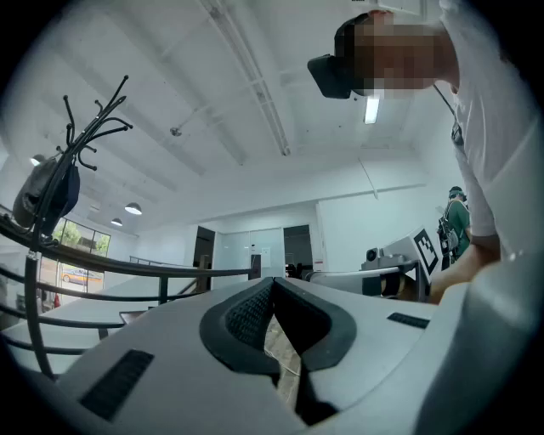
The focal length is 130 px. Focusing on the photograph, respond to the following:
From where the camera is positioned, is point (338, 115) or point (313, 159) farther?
point (313, 159)

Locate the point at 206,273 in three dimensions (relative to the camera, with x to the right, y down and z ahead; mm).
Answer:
(-717, 630, 1255)

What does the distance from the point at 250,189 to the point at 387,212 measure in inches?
131.41

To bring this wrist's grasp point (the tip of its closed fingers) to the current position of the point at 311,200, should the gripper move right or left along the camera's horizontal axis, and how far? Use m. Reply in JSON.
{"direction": "right", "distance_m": 0.859}

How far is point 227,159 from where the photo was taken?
3.820 metres

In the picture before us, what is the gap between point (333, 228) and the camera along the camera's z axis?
2456 mm

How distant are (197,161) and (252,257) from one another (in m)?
3.610

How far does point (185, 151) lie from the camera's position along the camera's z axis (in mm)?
3343

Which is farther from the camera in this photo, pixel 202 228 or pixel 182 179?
pixel 202 228

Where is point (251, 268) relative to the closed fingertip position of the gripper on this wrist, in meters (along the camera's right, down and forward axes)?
(-0.417, 0.961, 2.263)

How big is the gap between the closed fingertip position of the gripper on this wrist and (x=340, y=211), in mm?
2797

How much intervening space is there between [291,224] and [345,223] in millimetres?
2896

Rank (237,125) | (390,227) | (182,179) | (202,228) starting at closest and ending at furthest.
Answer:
(390,227) < (237,125) < (182,179) < (202,228)

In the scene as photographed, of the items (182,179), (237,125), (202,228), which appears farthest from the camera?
(202,228)

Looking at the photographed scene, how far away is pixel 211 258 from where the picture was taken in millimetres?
5397

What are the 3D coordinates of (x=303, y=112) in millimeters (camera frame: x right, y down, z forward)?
(685, -2327, 2354)

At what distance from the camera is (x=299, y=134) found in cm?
291.6

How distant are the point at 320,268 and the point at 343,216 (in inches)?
66.92

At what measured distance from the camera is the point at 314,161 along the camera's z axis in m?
3.095

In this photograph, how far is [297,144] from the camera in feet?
10.258

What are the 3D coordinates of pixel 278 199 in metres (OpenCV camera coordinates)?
(0.145, -0.420, 3.021)

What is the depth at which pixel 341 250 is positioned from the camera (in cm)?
227.3

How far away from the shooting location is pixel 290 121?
251.8 centimetres

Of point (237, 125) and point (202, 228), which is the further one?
point (202, 228)

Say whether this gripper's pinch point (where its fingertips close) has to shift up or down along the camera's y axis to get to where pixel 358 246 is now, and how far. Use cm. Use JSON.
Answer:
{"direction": "down", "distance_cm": 53.3}

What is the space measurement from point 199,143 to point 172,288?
3844 mm

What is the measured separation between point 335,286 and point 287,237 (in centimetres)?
580.3
